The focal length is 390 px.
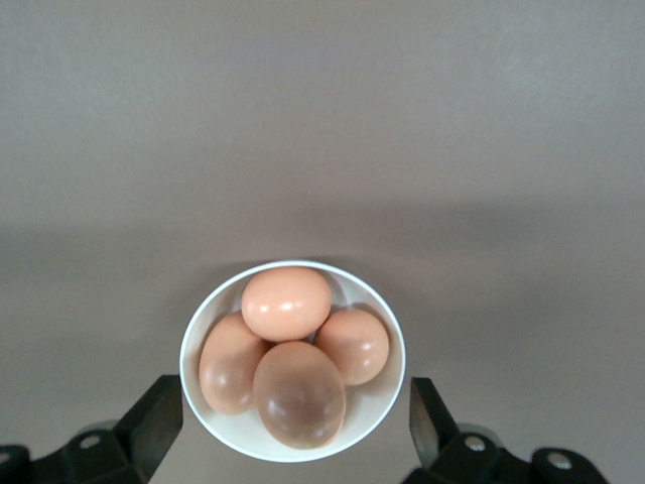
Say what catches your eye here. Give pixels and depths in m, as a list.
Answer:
- bowl [378,413]: 0.219 m
- top egg [286,304]: 0.203 m

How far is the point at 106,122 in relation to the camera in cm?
21.4

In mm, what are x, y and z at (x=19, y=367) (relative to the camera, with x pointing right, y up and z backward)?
(-192, -78, -242)

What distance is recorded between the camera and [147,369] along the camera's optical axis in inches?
9.84

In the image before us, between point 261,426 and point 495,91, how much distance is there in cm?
24.0

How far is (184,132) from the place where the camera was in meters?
0.218

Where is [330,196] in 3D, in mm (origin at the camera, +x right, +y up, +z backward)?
(3, 28, -234)

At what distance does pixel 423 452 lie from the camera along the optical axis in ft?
0.413

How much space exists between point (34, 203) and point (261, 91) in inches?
5.68

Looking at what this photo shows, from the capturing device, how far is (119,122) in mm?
214

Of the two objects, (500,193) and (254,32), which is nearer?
(254,32)

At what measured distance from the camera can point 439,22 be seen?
0.216 m

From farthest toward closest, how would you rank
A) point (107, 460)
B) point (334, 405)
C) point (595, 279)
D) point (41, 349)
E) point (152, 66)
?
point (595, 279)
point (41, 349)
point (152, 66)
point (334, 405)
point (107, 460)

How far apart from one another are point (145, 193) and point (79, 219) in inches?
1.65

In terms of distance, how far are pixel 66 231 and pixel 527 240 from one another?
0.283 metres

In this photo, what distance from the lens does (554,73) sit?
228 millimetres

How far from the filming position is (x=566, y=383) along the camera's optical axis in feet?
0.916

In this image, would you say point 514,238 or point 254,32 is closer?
point 254,32
